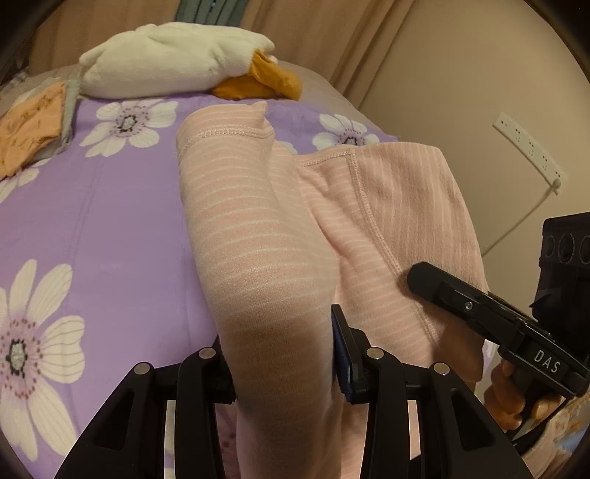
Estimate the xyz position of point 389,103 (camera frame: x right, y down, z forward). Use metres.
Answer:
(0.594, -0.931, 1.103)

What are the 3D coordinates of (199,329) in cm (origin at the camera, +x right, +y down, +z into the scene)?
(-9.3, 7.6, 20.1)

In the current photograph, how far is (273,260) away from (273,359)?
0.033m

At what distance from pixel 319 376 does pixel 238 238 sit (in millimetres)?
58

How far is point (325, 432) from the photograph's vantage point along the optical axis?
73mm

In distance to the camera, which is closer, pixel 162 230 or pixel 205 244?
pixel 205 244

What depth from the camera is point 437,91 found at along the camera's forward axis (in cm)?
78.5

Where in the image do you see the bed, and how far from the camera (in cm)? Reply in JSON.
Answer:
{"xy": [111, 221], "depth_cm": 23.2}

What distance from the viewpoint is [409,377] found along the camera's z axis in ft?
0.220

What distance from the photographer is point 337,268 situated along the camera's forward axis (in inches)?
5.16

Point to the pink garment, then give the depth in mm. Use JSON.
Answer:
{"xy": [266, 236], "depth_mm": 79}

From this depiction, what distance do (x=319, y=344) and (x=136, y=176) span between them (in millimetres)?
380

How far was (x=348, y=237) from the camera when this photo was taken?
0.136 m

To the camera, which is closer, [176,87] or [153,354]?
[153,354]

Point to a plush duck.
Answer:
[173, 59]

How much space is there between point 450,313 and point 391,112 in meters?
1.436

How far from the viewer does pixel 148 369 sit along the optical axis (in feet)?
0.206

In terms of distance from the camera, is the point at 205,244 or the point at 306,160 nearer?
the point at 205,244

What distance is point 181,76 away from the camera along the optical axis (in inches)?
13.75

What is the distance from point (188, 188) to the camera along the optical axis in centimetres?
8.4
